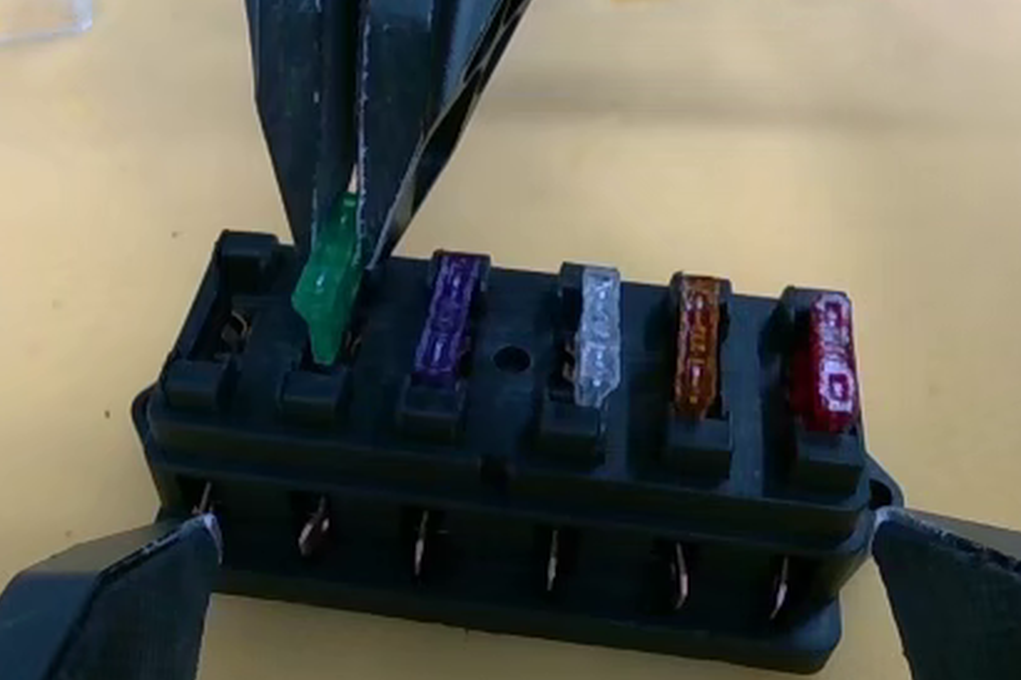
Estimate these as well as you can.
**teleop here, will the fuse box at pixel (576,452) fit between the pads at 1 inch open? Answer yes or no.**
No

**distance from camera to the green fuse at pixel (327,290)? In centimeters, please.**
12.2 centimeters

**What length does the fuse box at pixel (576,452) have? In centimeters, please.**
10.4 centimeters

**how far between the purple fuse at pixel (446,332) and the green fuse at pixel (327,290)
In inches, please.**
0.6 inches

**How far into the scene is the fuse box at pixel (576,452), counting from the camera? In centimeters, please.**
12.0 centimeters

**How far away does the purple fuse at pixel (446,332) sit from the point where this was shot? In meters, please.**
0.124 meters

